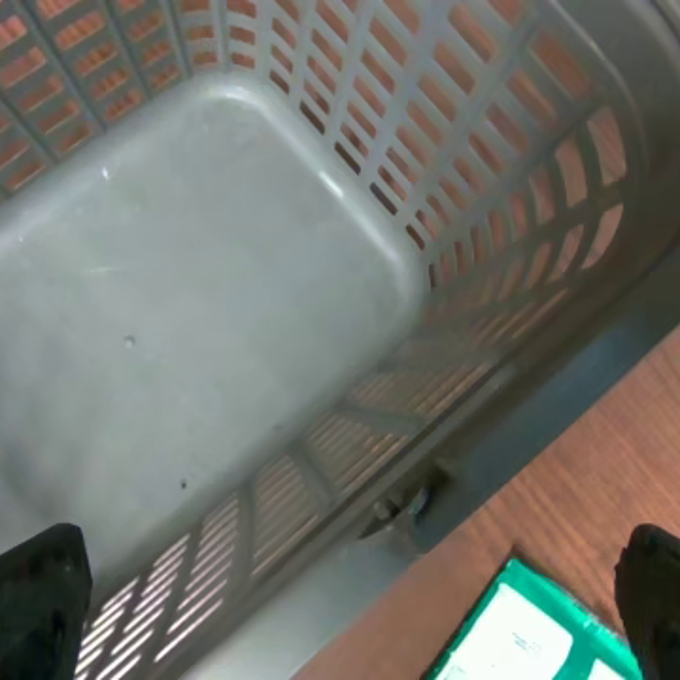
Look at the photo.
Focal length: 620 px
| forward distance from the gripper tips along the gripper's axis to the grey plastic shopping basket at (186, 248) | 0.33 m |
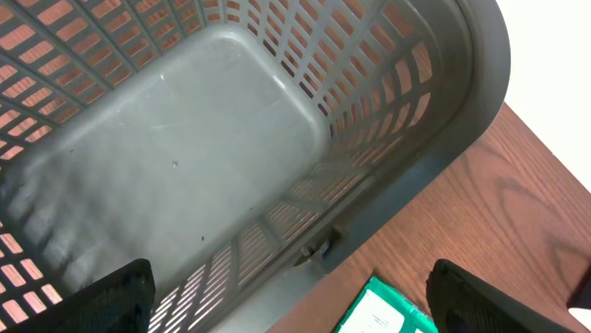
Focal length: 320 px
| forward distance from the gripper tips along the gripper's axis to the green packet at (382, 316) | 0.21 m |
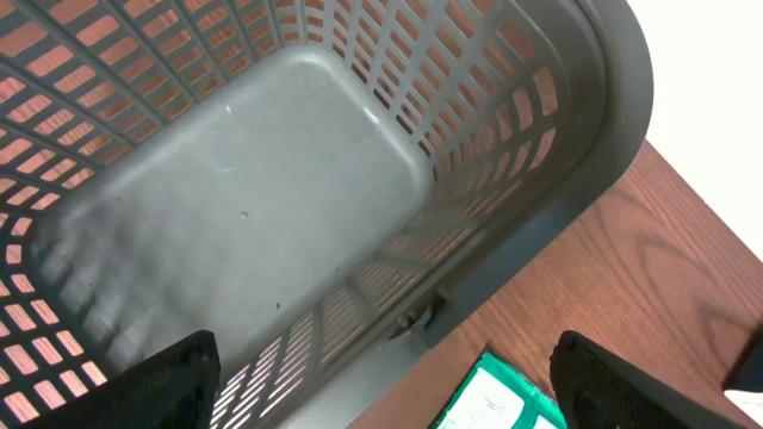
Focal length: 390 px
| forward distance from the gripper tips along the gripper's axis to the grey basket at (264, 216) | 0.29 m |
